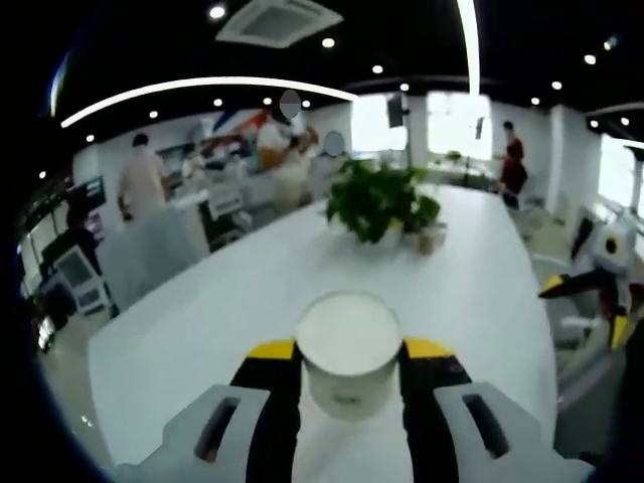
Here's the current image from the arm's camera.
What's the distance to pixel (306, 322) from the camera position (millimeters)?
98 mm
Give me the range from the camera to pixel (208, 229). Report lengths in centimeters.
225.5 cm
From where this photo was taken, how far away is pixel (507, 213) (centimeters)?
103.5 cm
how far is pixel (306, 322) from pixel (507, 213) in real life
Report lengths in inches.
55.8 in
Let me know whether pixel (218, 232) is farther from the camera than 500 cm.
No
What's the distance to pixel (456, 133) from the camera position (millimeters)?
3911 mm
